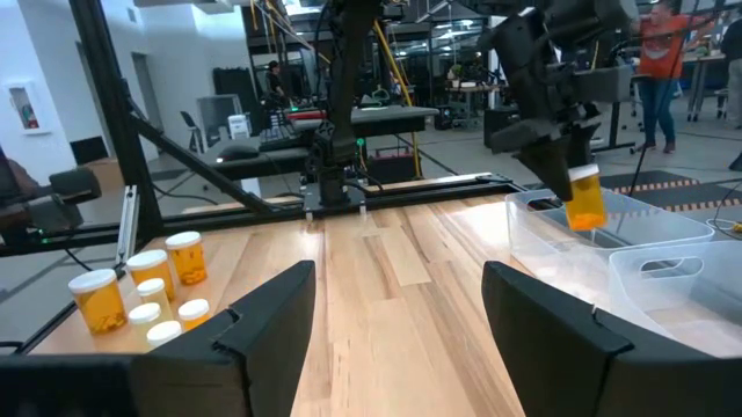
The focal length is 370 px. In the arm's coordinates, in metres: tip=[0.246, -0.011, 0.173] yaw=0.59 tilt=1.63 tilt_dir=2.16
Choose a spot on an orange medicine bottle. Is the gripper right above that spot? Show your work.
Orange medicine bottle: at (586, 197)
Where the gripper would land: below the image
Gap right in the image ≈ 0.232 m
Gap up in the image ≈ 0.316 m
Image right, in the arm's axes = (cos(yaw), sin(yaw)) = (cos(0.59), sin(0.59)) = (0.831, 0.556)
Image up, in the arm's axes = (-sin(yaw), cos(yaw)) = (-0.556, 0.831)
Move = gap right × image right + gap up × image up = 0.232 × (0.831, 0.556) + 0.316 × (-0.556, 0.831) = (0.017, 0.392) m
New position = tip + move = (0.246, -0.011) + (0.017, 0.392) = (0.263, 0.381) m
Length of the move = √(0.017² + 0.392²) = 0.392 m
Lined up (within 0.02 m)? 0.392 ≥ 0.02, so no
